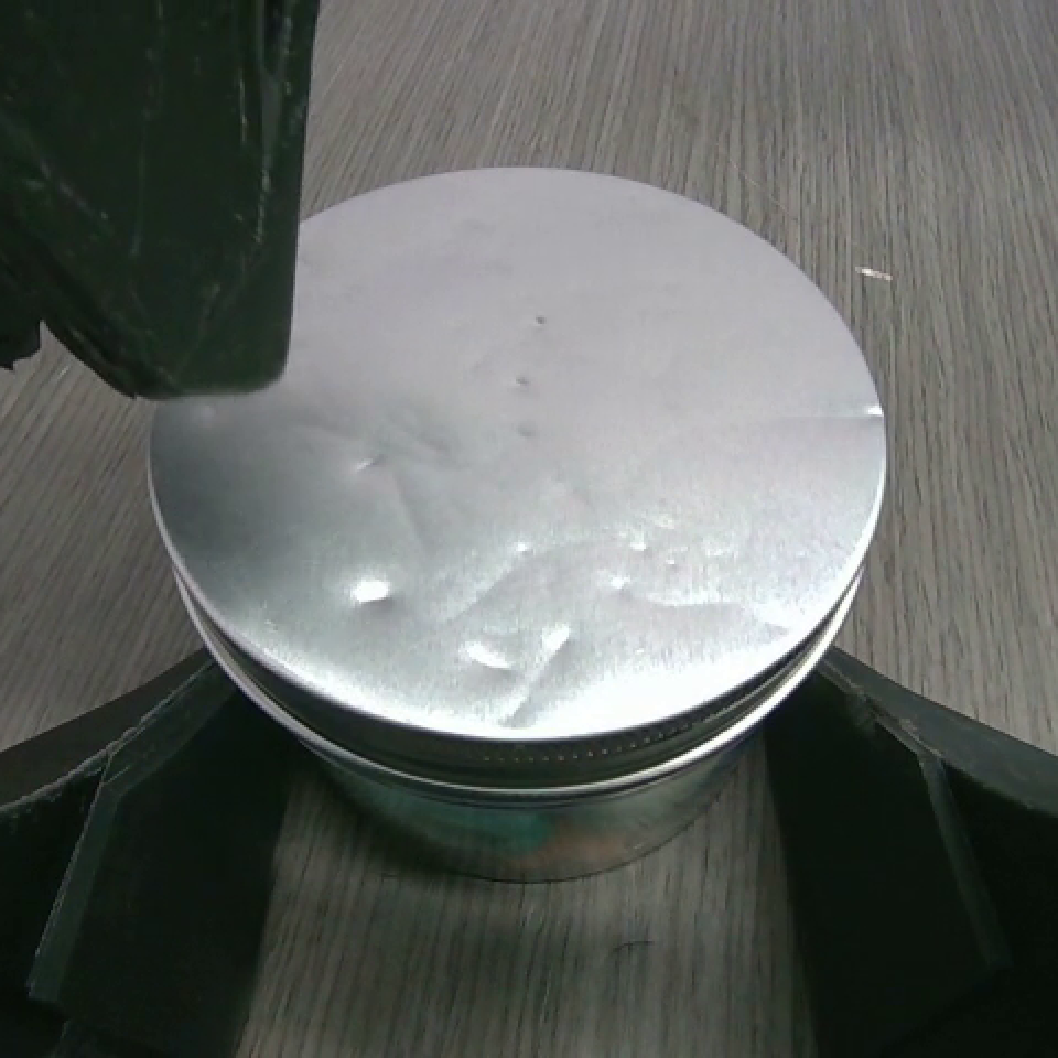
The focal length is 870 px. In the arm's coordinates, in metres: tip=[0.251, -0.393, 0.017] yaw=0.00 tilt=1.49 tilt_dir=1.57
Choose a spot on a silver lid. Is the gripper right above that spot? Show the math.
Silver lid: pixel (554, 483)
Going straight down, the gripper lands at: (533, 639)
Offset right in the image ≈ 0.005 m
Offset up in the image ≈ -0.015 m (measured parallel to the ground, though from here the point appears above the landing spot)
Image right, in the arm's axes = (cos(yaw), sin(yaw)) = (cos(0.00), sin(0.00)) = (1.000, 0.000)
Image up, in the arm's axes = (-sin(yaw), cos(yaw)) = (0.000, 1.000)
Move = offset right × image right + offset up × image up = 0.005 × (1.000, 0.000) + (-0.015) × (0.000, 1.000) = (0.005, -0.015) m
New position = tip + move = (0.251, -0.393) + (0.005, -0.015) = (0.256, -0.408) m
Distance to move = √(0.005² + (-0.015)²) = 0.016 m
Lined up (within 0.02 m)? 0.016 < 0.02, so yes
